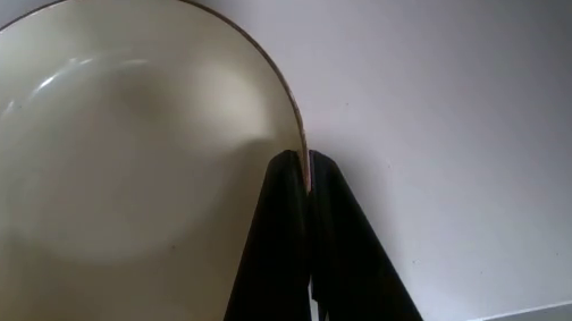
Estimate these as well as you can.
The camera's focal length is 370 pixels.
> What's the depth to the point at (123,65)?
around 15.7 cm
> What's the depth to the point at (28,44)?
around 14.8 cm
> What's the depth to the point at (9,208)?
around 15.5 cm
